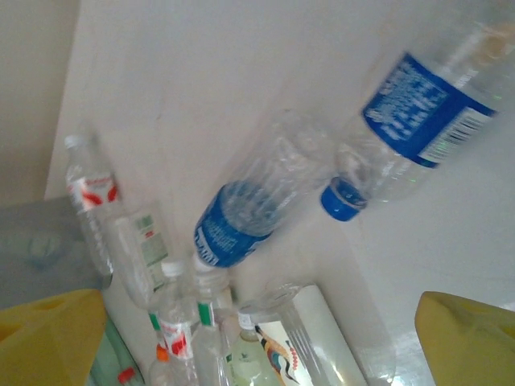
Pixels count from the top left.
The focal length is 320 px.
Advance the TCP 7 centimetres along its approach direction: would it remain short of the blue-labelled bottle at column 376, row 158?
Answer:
yes
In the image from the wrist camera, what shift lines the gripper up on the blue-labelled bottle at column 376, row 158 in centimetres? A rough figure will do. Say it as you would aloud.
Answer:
right seven centimetres and up one centimetre
